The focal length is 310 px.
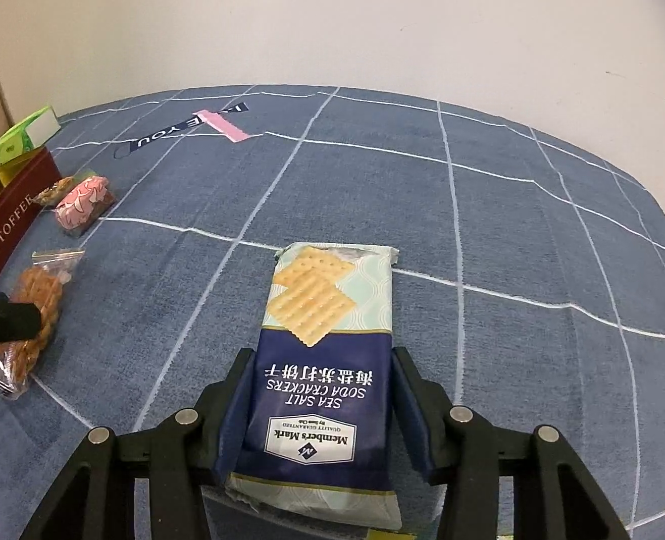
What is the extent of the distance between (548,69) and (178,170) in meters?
0.423

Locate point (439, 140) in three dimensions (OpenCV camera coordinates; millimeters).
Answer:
(99, -120, 258)

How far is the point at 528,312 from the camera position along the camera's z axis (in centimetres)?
14.2

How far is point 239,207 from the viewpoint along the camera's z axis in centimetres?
19.1

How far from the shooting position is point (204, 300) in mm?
145

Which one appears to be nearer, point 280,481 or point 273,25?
point 280,481

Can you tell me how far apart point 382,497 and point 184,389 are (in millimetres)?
90

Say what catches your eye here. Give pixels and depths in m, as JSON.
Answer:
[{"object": "cracker pack", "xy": [323, 363], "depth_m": 0.108}]

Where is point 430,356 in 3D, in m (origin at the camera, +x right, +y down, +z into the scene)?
(0.043, 0.038, 0.128)

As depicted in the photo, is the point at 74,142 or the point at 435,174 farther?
the point at 74,142

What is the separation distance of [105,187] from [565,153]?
47.6cm

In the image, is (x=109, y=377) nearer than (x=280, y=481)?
No

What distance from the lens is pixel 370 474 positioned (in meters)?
0.083

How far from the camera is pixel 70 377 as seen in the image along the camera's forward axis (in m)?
0.110

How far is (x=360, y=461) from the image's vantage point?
0.086m

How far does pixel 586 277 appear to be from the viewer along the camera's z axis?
6.20 inches

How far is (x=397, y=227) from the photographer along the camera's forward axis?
0.180 m

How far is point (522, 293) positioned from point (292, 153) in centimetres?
19.2
